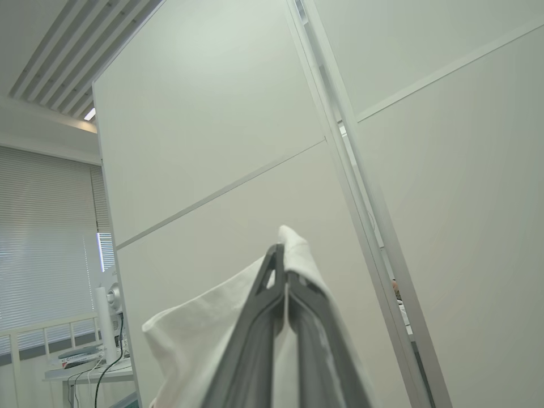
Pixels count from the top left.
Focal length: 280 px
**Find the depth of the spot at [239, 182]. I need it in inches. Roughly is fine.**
about 31 inches

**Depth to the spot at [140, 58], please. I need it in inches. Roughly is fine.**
about 43 inches

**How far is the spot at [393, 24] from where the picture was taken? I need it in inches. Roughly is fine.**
about 23 inches

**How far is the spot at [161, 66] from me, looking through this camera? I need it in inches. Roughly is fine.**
about 40 inches

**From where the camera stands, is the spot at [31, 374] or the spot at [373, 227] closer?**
the spot at [373, 227]

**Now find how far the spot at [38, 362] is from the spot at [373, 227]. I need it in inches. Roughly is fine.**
about 94 inches

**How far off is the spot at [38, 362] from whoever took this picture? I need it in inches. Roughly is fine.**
about 73 inches

